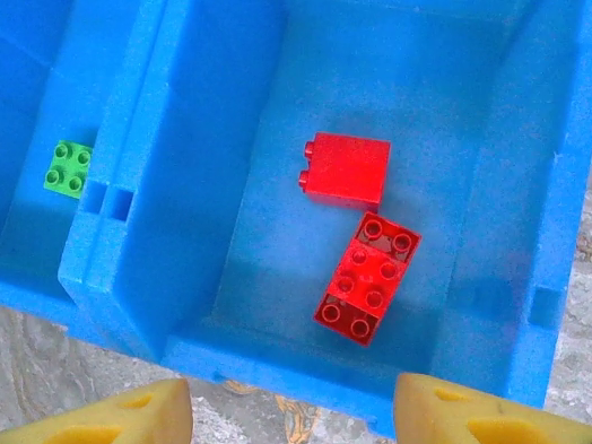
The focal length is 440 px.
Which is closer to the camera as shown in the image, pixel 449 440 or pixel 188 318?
pixel 449 440

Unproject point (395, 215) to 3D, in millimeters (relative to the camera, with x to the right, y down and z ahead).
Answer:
(55, -4, 247)

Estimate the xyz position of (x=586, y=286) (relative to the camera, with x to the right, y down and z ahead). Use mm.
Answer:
(152, 34, 230)

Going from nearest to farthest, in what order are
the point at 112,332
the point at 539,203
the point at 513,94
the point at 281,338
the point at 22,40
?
the point at 539,203
the point at 112,332
the point at 513,94
the point at 281,338
the point at 22,40

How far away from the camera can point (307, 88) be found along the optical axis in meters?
0.264

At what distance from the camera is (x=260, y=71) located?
0.244m

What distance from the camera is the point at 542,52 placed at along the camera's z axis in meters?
0.175

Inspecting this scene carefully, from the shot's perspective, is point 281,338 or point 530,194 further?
point 281,338

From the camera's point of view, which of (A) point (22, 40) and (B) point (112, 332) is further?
(A) point (22, 40)

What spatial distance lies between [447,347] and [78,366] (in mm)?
217

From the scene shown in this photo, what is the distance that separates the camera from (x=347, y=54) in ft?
0.864

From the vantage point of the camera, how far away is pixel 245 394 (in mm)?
250

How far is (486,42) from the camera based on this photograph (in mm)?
251

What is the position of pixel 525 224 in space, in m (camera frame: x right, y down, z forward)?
(0.077, 0.001, 0.148)

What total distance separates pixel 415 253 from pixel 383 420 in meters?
0.093

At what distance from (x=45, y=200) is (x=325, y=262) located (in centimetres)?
18.6

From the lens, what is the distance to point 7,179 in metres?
0.277

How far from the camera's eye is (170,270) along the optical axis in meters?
0.190

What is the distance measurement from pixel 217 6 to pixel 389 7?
4.93 inches

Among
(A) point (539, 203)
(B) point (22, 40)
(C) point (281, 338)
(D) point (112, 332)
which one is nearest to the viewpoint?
(A) point (539, 203)

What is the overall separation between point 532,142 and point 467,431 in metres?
0.128

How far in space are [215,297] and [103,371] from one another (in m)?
0.087

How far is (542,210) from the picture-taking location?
13.5cm
